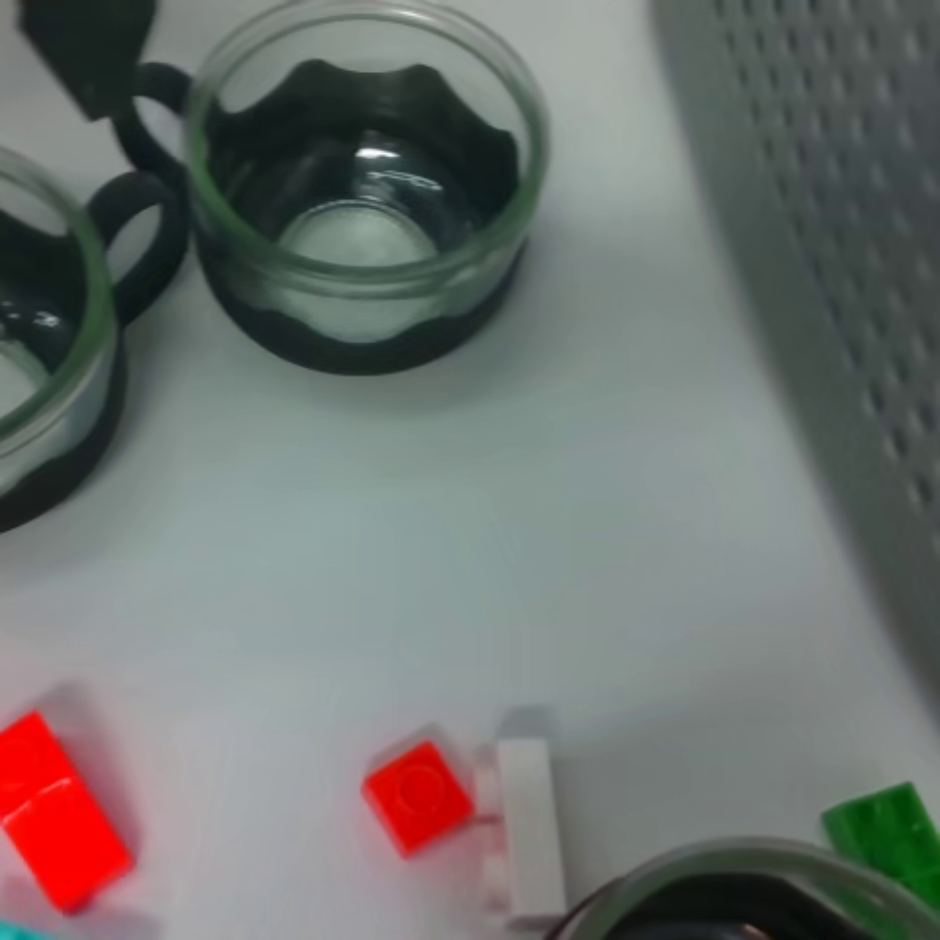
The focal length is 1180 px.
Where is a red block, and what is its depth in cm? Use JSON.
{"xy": [36, 794], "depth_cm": 22.6}
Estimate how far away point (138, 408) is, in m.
0.274
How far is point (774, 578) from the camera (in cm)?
25.8
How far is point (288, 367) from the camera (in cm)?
28.0
